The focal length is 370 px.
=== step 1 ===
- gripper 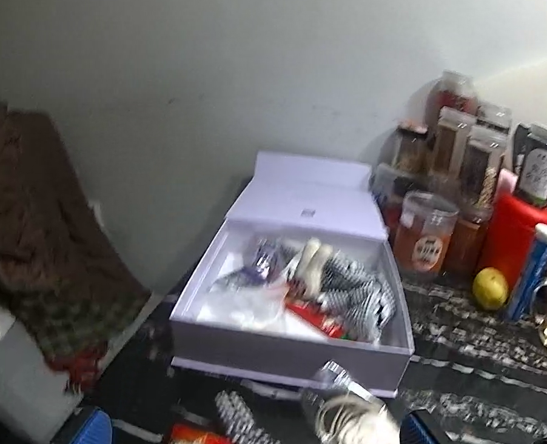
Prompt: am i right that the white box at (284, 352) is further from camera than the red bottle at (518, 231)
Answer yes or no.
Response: no

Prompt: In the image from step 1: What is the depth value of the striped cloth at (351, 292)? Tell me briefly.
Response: Around 38.7 cm.

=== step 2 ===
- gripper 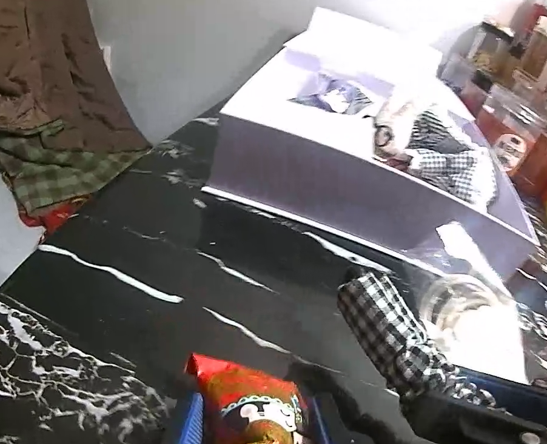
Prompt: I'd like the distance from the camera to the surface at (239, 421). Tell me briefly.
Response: Somewhere near 9.4 cm.

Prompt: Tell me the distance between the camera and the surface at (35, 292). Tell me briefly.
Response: Estimated at 15.6 cm.

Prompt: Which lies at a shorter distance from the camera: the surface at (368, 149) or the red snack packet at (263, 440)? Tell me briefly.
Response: Looks like the red snack packet at (263, 440).

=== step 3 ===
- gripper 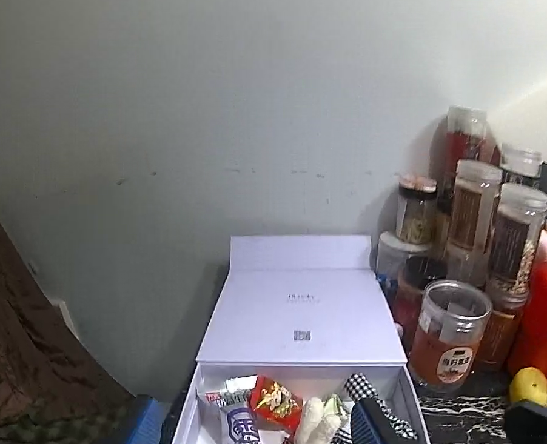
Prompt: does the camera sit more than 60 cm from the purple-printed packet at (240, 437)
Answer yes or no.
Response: no

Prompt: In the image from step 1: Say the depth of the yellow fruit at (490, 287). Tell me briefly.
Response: Approximately 44.9 cm.

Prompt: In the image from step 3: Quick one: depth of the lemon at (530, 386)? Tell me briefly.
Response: Estimated at 31.6 cm.

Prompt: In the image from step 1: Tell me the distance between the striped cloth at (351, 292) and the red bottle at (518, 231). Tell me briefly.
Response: About 28.5 cm.

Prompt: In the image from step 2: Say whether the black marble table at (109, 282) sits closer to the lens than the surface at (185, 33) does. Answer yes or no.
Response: yes

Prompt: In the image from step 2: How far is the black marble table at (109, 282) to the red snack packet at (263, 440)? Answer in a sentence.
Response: It comes to 12.0 cm.

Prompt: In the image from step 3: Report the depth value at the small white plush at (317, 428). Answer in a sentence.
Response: The small white plush at (317, 428) sits about 27.3 cm away.

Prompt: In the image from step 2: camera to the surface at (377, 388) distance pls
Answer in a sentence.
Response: The depth is 16.3 cm.

